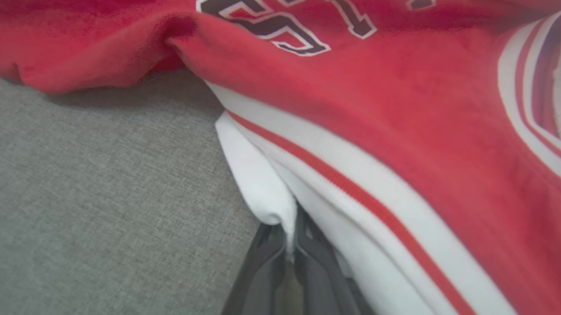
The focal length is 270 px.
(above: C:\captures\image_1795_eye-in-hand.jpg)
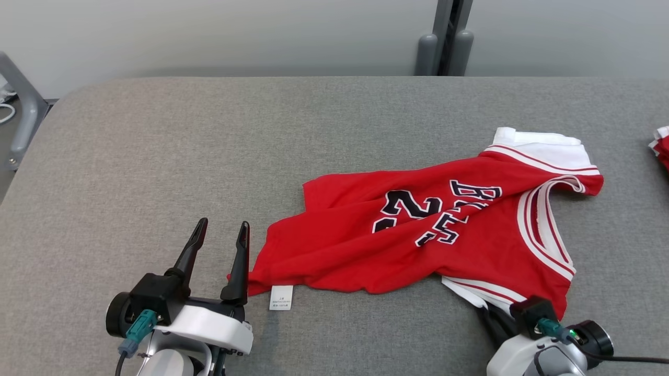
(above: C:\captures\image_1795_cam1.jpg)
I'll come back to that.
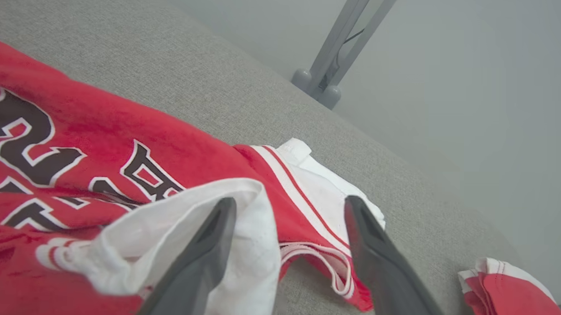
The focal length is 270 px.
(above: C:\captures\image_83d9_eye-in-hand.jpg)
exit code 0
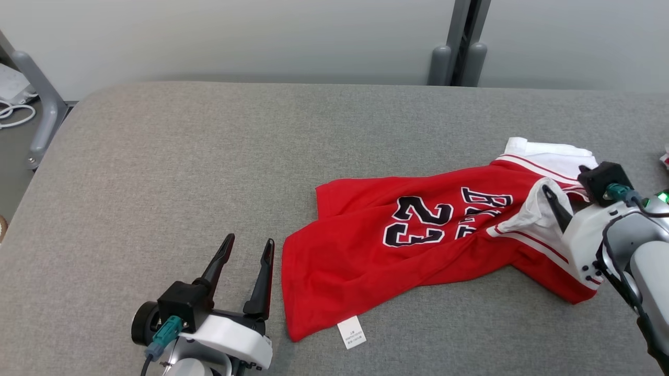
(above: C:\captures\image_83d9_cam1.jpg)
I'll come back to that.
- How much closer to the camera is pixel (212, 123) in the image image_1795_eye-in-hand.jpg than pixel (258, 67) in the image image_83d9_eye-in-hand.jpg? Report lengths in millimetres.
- 233 mm
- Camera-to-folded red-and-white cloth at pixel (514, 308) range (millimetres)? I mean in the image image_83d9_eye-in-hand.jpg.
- 204 mm
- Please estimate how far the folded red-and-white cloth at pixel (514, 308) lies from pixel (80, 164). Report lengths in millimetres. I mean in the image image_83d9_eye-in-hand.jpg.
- 321 mm
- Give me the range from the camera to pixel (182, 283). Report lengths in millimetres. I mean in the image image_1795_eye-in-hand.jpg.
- 86 mm
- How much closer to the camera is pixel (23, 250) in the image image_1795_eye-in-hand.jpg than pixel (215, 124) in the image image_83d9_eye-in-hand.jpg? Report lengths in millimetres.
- 149 mm
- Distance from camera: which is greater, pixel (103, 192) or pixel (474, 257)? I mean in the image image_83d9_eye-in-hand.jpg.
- pixel (474, 257)
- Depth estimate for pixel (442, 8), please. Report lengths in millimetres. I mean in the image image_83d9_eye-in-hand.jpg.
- 448 mm
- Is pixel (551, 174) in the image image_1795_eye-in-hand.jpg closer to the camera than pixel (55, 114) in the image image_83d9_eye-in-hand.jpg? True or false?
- true
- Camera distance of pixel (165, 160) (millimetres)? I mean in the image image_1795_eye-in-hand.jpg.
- 106 mm
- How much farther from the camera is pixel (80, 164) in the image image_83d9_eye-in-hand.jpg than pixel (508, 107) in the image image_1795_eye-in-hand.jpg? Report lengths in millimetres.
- 41 mm
